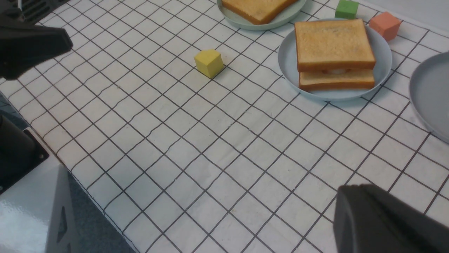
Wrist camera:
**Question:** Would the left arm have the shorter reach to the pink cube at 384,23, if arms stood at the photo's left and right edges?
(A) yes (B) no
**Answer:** (B) no

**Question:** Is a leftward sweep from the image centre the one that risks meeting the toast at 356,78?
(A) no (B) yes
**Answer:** (A) no

